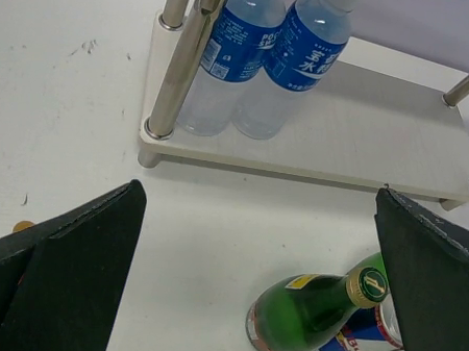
How far do the fingertips need to slide left or right to match up with the green bottle located at 304,309? 3.0 centimetres to the right.
Along the gripper's pointing direction, how far is the fingertip plane from the green bottle located at 304,309? 2.9 centimetres in the pointing direction.
Give me the range from the camera to the yellow label located at 298,283. Close to 35.8 centimetres.
In order to align with the yellow label located at 298,283, should the arm translate left or right? Right, judging by the image.
